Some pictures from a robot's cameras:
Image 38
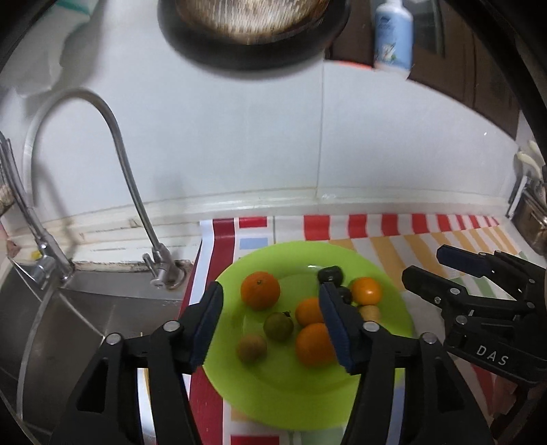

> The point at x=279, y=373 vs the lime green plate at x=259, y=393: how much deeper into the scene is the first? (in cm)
Something like 2.1 centimeters.
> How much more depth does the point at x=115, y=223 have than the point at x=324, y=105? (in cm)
Roughly 7.3 centimeters.
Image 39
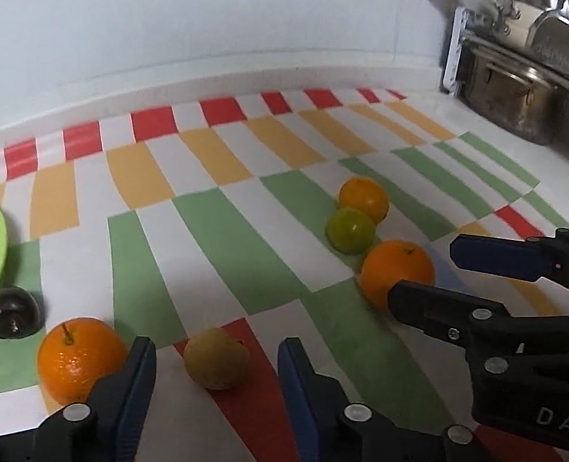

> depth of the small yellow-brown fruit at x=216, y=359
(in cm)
Maybe 13.1 centimeters.
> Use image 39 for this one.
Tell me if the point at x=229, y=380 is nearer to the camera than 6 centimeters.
Nope.
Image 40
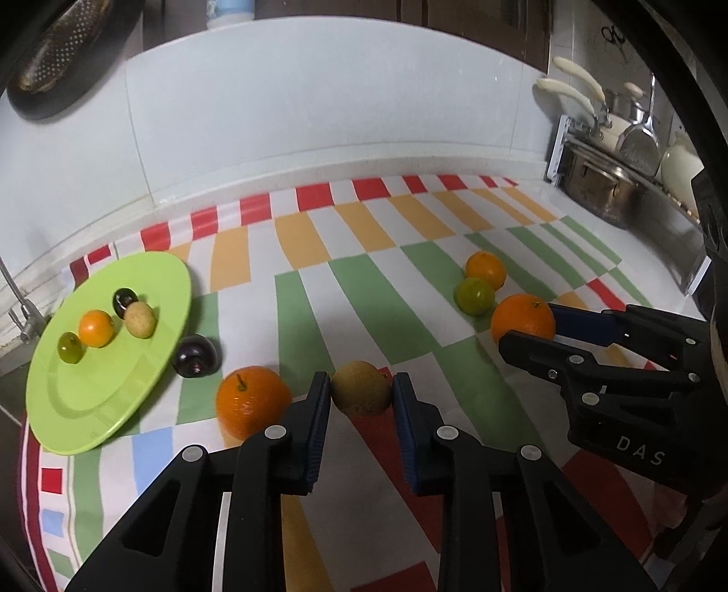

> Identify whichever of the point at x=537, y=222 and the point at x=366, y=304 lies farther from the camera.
I think the point at x=537, y=222.
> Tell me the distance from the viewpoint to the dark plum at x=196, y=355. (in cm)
Somewhere near 14.5 centimeters.
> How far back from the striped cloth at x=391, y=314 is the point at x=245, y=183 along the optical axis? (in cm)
About 9.4 centimeters further away.
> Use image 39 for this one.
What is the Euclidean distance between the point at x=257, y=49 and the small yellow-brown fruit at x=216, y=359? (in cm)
approx 35.9 centimeters
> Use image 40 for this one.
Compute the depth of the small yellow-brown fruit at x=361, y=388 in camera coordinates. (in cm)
It's 11.1 centimeters away.
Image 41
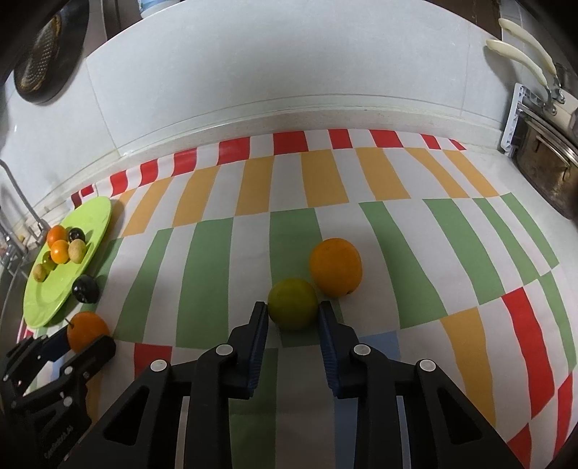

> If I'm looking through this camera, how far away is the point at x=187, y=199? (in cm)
About 22.0 centimeters from the camera.
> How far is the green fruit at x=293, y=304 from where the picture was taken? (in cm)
The depth is 10.9 centimeters.
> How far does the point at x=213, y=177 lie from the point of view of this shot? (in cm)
It's roughly 24.2 centimeters from the lens.
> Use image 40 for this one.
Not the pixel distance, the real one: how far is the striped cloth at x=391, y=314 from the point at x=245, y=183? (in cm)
approx 24.2 centimeters
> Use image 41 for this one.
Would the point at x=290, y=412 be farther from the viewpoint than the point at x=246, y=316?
Nope.
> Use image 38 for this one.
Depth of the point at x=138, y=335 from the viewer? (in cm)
Roughly 20.4 centimeters.
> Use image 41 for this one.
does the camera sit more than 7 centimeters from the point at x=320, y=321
Yep.
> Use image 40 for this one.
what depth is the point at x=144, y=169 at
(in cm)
It's 22.6 centimeters away.
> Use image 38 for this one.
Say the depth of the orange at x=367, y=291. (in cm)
It's roughly 19.3 centimeters from the lens.
